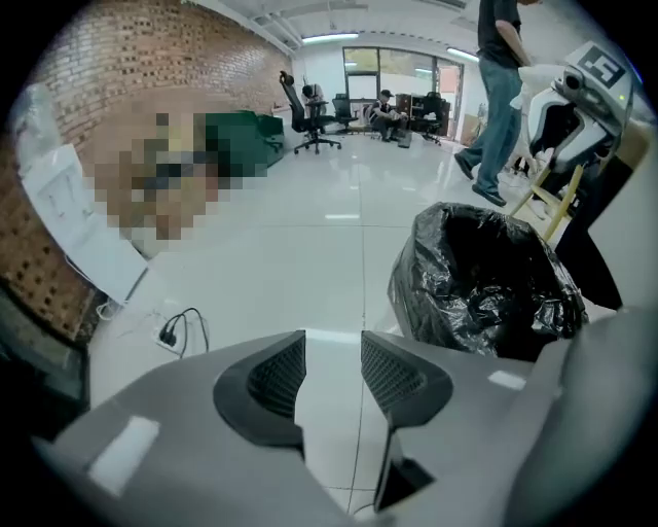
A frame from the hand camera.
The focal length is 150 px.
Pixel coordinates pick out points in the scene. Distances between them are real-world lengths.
The distance from the spot at 425,154 to the spot at 316,358 is 97.4in.
From the viewpoint of this photo, the spot at 425,154 is 65.9in away.
The range from the camera to the spot at 292,168 is 55.3in.
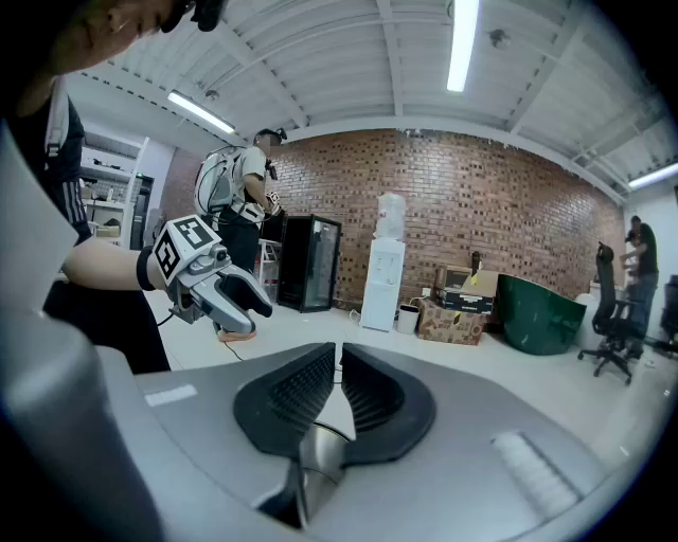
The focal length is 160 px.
The distance from the spot at 323,203 to the spot at 269,244 is 33.7in.
From the viewpoint of this photo, the spot at 318,254 is 69.0in away.
The range from the camera to the spot at 323,203 is 78.7in.
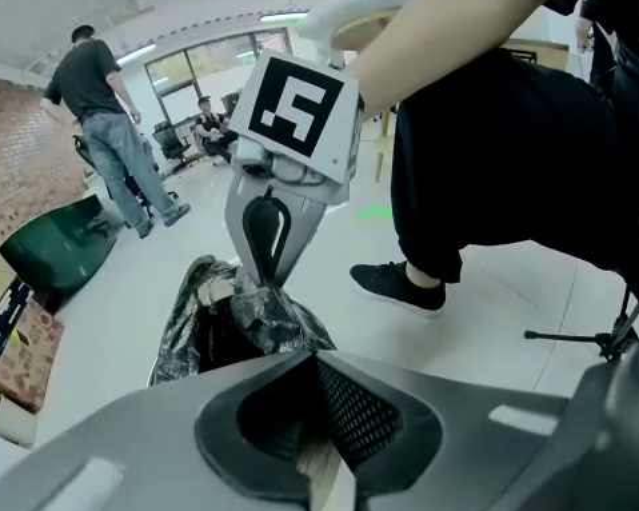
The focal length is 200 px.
The distance from the spot at 246,262 to the spot at 463,371 is 20.5in.
From the viewpoint of this photo, the spot at 167,155 is 125.3in away.
The range from the camera to the spot at 335,379 is 3.4in.
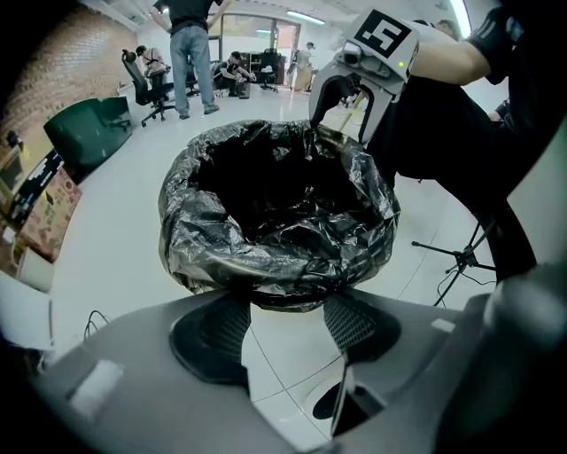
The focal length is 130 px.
The distance from the spot at 191,136 to the spot at 260,108 is 39.9in.
From the viewpoint of this photo, the spot at 286,148 is 6.9in away.
The range from the camera to the spot at 396,242 is 18.4in.
